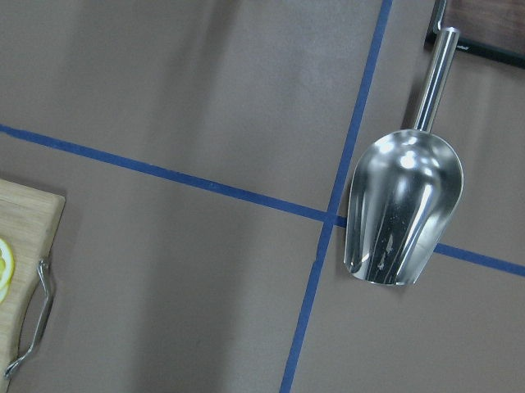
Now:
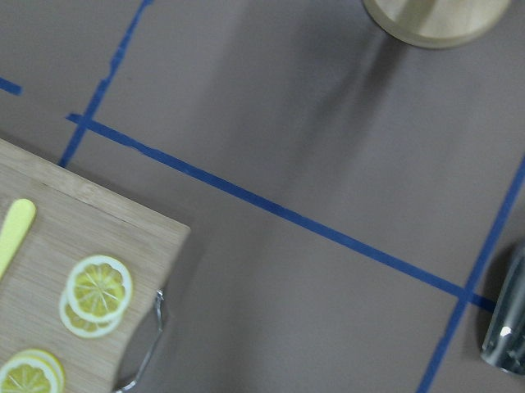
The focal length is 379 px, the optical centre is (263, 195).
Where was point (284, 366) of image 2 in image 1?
[171, 312]
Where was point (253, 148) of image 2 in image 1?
[113, 114]
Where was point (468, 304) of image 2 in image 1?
[334, 226]
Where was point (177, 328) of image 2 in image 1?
[66, 293]
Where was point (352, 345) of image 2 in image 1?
[231, 283]
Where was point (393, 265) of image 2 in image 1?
[259, 202]
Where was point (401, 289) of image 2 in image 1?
[270, 223]
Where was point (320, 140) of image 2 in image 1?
[174, 97]
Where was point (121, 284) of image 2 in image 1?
[1, 257]
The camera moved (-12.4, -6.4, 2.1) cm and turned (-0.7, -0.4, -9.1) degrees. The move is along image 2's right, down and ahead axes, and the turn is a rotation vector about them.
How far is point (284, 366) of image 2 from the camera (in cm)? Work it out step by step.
Match in image 1: (171, 312)
Lens distortion: small
Corrected for the turn = (171, 312) rotated by (0.7, 0.4, 9.1) degrees = (157, 291)
Disparity in x = 157 - 284 = -127 px
Pixels from centre = 157 - 263 = -106 px
Depth = (focal length * move right - pixels from centre * move ahead) / disparity = (379 * (-12.4) - (-106) * 2.1) / (-127) = (-4699.6 - (-222.6)) / (-127) = -4477 / (-127) = 35.3 cm
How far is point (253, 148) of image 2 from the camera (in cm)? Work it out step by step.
Match in image 1: (113, 114)
Lens distortion: small
Corrected for the turn = (113, 114) rotated by (0.7, 0.4, 9.1) degrees = (131, 87)
Disparity in x = 131 - 253 = -122 px
Pixels from centre = 131 - 263 = -132 px
Depth = (focal length * move right - pixels from centre * move ahead) / disparity = (379 * (-12.4) - (-132) * 2.1) / (-122) = (-4699.6 - (-277.2)) / (-122) = -4422.4 / (-122) = 36.2 cm
